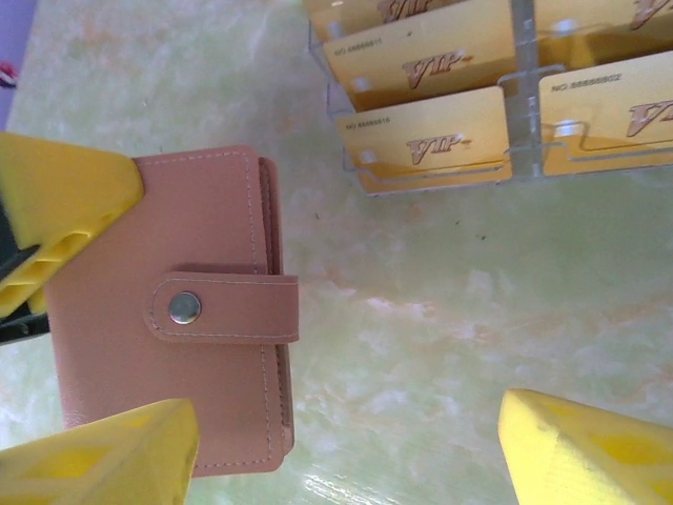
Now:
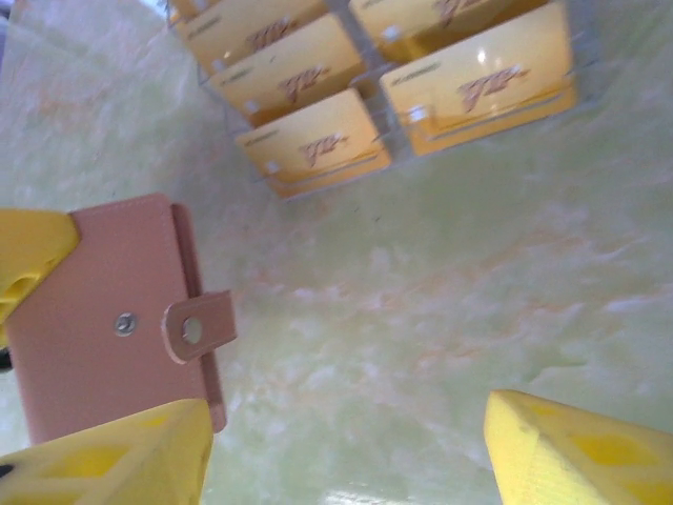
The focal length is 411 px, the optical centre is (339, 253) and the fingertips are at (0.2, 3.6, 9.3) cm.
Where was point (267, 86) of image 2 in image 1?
[389, 65]
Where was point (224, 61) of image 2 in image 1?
[343, 26]
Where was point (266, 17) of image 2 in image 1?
out of view
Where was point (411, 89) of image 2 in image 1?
[571, 100]
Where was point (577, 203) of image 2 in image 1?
out of view
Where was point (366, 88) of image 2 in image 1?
[510, 88]
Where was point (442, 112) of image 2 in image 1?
[597, 131]
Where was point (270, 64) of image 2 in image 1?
[402, 40]
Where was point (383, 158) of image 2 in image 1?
[506, 170]
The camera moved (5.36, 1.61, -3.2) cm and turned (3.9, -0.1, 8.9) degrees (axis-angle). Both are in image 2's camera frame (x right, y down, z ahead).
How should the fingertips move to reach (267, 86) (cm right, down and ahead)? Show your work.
Same point in image 1: (389, 65)
Lens distortion: small
With the camera's turn undone = (389, 65) rotated by (-3.9, 0.1, -8.9) degrees = (362, 92)
Shift in x = 362 − 267 = 95 px
Pixels from centre = 362 − 339 = 23 px
Depth = (focal length × move right − pixels from centre × move ahead) / shift = (411 × 5.36 − 23 × (-3.2)) / 95 = (2202.96 − (-73.6)) / 95 = 2276.56 / 95 = 24.0 cm
Right of the camera = (x − centre x) × depth / focal length = (267 − 339) × 24.0 / 411 = -4.2 cm
Down from the camera = (y − centre y) × depth / focal length = (86 − 253) × 24.0 / 411 = -9.8 cm
Offset = (right, down, depth) − fingertips = (-4.2, -9.8, 24.0) − (0.2, 3.6, 9.3) = (-4.4, -13.4, 14.7) cm
Would the fingertips close on that exact spot? no
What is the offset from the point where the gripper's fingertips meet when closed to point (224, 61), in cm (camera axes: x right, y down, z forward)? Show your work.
Same point in image 1: (343, 26)
Lens distortion: small
With the camera's turn undone = (343, 26) rotated by (-3.9, 0.1, -8.9) degrees = (312, 63)
Shift in x = 312 − 224 = 88 px
Pixels from centre = 312 − 339 = -27 px
Depth = (focal length × move right − pixels from centre × move ahead) / shift = (411 × 5.36 − (-27) × (-3.2)) / 88 = (2202.96 − 86.4) / 88 = 2116.56 / 88 = 24.1 cm
Right of the camera = (x − centre x) × depth / focal length = (224 − 339) × 24.1 / 411 = -6.7 cm
Down from the camera = (y − centre y) × depth / focal length = (61 − 253) × 24.1 / 411 = -11.3 cm
Offset = (right, down, depth) − fingertips = (-6.7, -11.3, 24.1) − (0.2, 3.6, 9.3) = (-6.9, -14.9, 14.8) cm
Would the fingertips close on that exact spot? no
